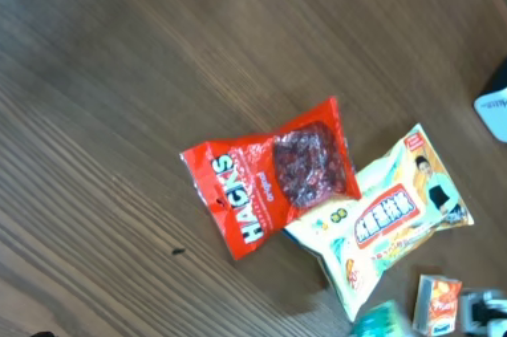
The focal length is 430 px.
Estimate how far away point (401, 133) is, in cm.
52.0
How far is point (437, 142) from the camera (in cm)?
54.6
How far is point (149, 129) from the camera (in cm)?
39.0
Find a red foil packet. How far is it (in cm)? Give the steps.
Location: (267, 175)
Edges: (208, 206), (344, 138)
Size in the image = √((344 − 208)² + (206 − 138)²) = 152 px
True size ≈ 15.3 cm
Distance from the camera = focal length × true size / size in the image = 430 × 15.3 / 152 = 43.3 cm
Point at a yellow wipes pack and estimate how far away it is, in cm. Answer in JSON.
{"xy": [361, 232], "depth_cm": 47.1}
